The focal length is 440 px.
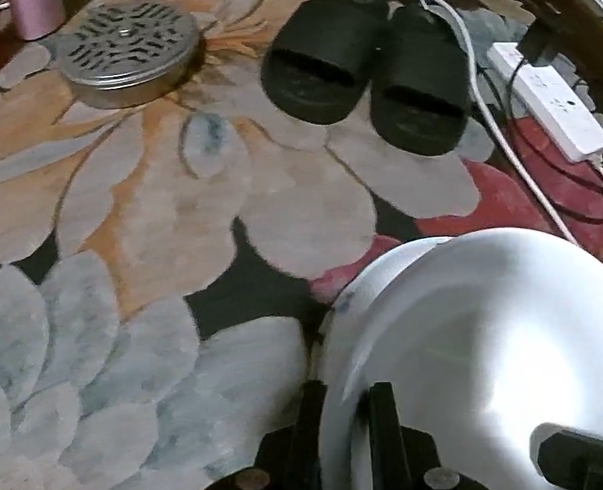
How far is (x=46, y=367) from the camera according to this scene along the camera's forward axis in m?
0.260

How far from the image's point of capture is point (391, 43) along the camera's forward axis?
39.0 centimetres

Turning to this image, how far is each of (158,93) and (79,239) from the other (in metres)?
0.150

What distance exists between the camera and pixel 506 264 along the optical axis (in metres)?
0.122

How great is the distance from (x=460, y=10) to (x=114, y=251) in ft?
1.777

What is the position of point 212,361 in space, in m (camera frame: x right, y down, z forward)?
(-0.060, 0.076, 0.282)

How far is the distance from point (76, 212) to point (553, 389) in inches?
13.04

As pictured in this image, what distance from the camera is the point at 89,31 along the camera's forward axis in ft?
1.172

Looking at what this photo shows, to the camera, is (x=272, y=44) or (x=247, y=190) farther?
(x=272, y=44)

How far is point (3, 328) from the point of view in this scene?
0.265 metres

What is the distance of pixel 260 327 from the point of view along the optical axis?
29.7cm

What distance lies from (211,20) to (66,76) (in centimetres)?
17.7

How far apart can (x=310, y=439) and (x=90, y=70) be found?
0.365 meters

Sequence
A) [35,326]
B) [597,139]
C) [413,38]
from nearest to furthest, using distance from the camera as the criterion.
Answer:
[35,326]
[413,38]
[597,139]

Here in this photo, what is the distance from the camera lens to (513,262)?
12.1 cm

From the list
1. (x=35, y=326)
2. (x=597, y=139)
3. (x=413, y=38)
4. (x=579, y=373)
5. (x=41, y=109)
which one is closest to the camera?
(x=579, y=373)

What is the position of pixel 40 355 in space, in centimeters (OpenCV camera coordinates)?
(-18.5, 7.1, 26.3)

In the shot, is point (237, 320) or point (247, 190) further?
point (247, 190)

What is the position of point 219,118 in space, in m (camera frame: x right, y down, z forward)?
(-0.073, -0.111, 0.373)

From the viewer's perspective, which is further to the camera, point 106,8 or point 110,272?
point 106,8

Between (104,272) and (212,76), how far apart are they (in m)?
0.212

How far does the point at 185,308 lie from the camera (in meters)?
0.295

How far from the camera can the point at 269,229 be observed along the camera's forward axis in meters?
0.332
